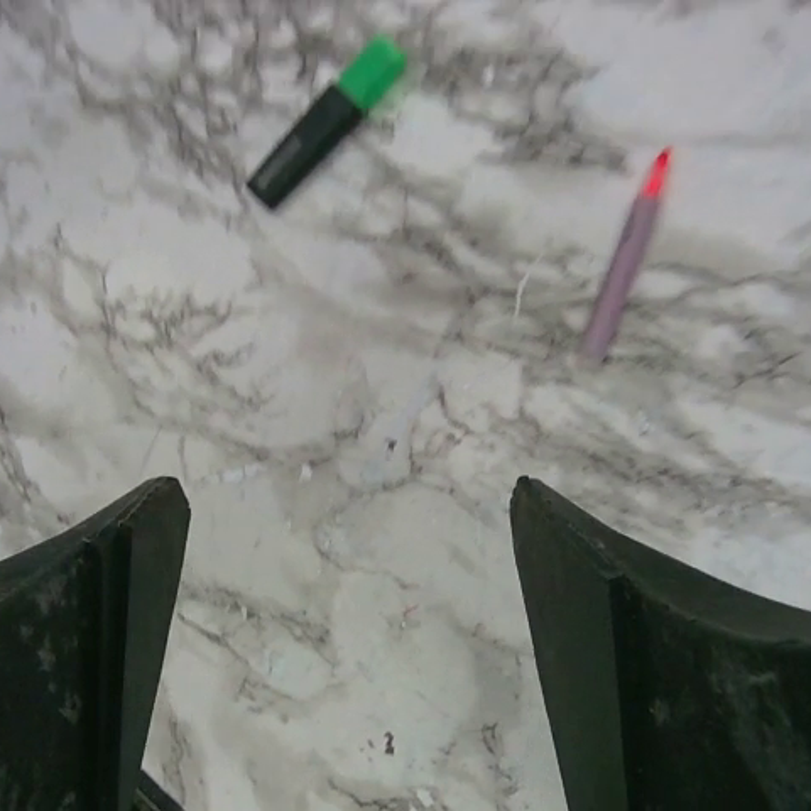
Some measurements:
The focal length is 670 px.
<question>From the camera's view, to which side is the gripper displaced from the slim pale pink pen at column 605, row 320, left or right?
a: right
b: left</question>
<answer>b</answer>
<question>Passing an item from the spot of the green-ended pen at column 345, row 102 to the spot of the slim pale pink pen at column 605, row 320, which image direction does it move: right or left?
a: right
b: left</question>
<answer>a</answer>
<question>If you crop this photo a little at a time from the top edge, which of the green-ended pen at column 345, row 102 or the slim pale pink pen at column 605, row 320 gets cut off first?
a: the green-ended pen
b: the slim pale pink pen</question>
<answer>a</answer>
